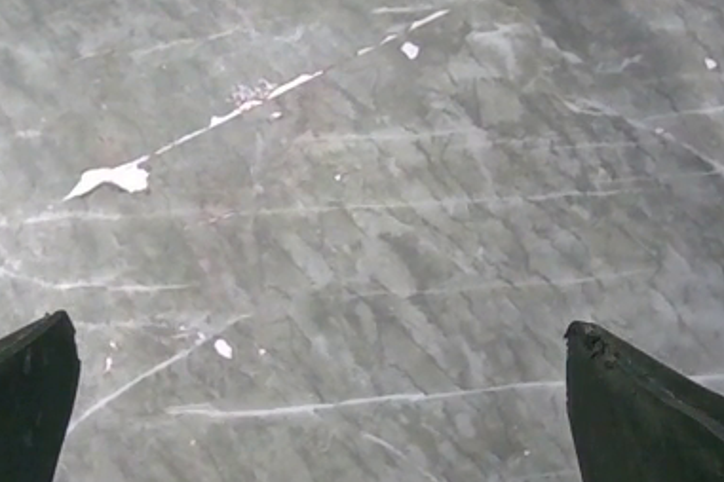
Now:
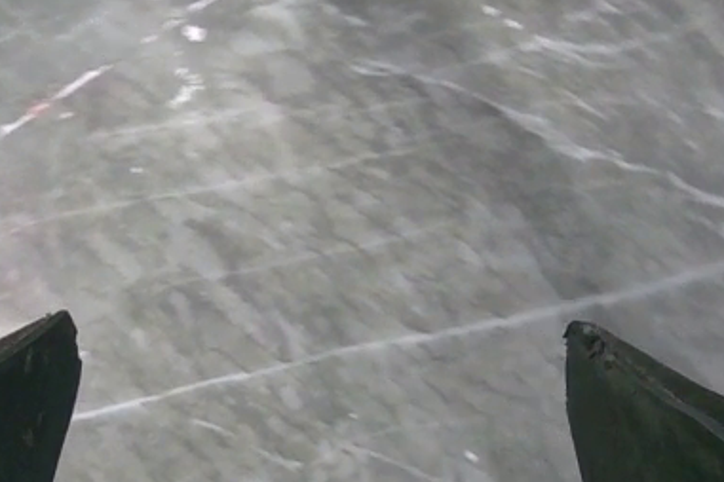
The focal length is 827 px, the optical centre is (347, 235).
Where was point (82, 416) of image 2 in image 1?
[254, 414]
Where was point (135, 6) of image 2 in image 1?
[355, 17]
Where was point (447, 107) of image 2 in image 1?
[655, 154]
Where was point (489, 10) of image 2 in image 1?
[709, 63]
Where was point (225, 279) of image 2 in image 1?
[413, 297]
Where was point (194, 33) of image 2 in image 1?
[410, 50]
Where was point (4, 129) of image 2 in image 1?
[214, 121]
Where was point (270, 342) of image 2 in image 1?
[451, 367]
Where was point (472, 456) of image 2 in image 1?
out of view
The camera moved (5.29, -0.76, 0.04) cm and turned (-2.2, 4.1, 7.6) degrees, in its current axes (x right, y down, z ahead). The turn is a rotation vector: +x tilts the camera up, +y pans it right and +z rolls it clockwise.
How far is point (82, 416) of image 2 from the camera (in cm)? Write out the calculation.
Same point in image 1: (254, 414)
Lens distortion: small
Corrected for the turn = (254, 414) rotated by (2.2, -4.1, -7.6) degrees = (217, 397)
Parallax in x = 217 − 82 = 135 px
Pixels from centre = 217 − 347 = -130 px
Depth = (focal length × move right − pixels from centre × move ahead) ÷ parallax = (827 × 5.29 − (-130) × 0.04) ÷ 135 = (4374.83 − (-5.2)) ÷ 135 = 4380.03 ÷ 135 = 32.4 cm
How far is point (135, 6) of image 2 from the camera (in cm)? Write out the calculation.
Same point in image 1: (355, 17)
Lens distortion: small
Corrected for the turn = (355, 17) rotated by (2.2, -4.1, -7.6) degrees = (264, -13)
Parallax in x = 264 − 135 = 129 px
Pixels from centre = 264 − 347 = -83 px
Depth = (focal length × move right − pixels from centre × move ahead) ÷ parallax = (827 × 5.29 − (-83) × 0.04) ÷ 129 = (4374.83 − (-3.32)) ÷ 129 = 4378.15 ÷ 129 = 33.9 cm
